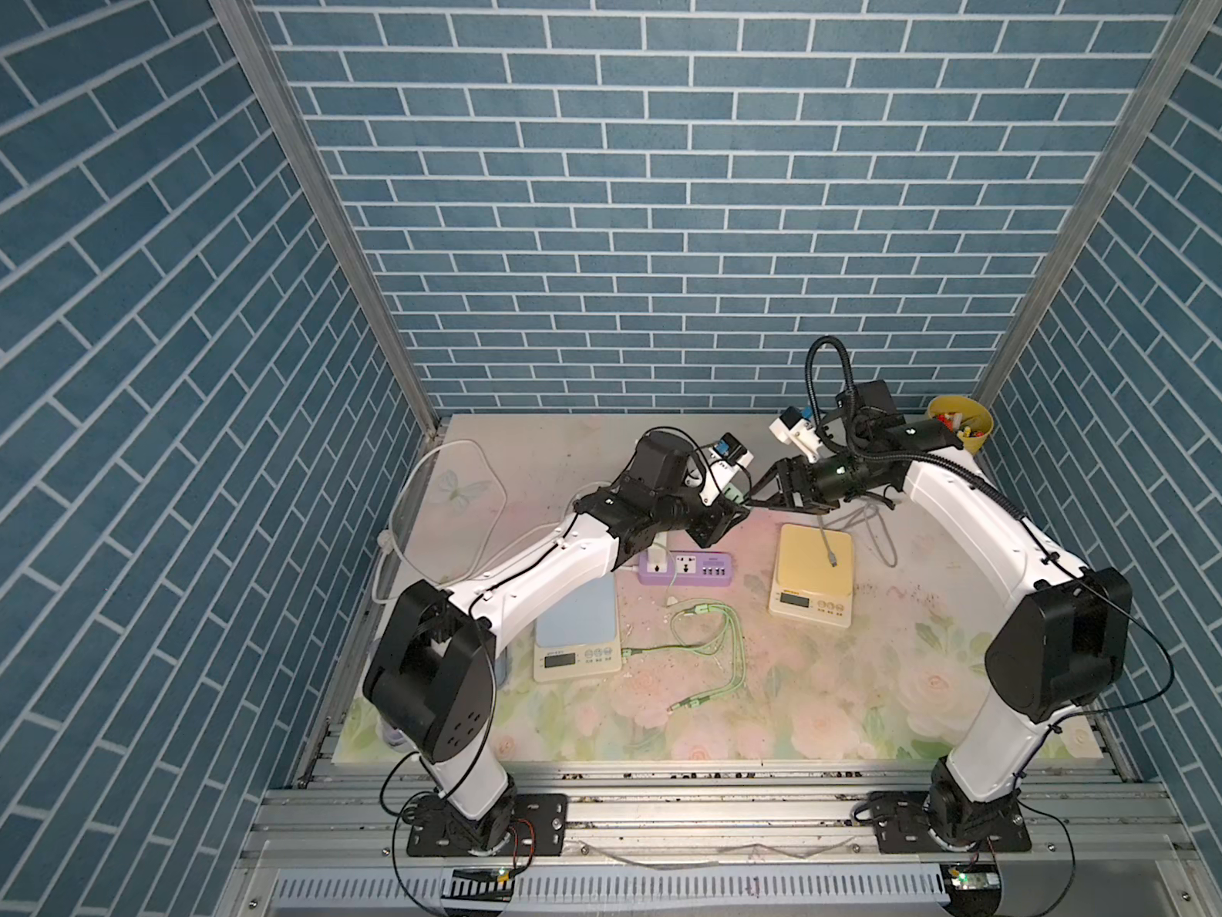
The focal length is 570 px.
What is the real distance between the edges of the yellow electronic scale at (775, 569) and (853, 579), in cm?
13.2
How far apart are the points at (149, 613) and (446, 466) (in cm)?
59.7
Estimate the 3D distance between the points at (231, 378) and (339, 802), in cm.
58.3
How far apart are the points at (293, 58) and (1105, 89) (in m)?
1.110
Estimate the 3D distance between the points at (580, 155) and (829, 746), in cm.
94.7
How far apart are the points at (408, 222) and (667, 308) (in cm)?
45.3
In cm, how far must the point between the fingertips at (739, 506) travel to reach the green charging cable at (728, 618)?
21.4
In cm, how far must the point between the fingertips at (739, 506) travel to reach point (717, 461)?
13.4
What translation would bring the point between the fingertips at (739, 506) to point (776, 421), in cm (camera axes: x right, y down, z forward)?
4.8, -12.2, -3.8
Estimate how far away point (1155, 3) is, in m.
0.724
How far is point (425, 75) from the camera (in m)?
0.774
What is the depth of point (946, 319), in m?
1.079
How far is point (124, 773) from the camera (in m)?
0.572
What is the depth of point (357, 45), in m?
0.745
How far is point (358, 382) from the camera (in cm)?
100.8
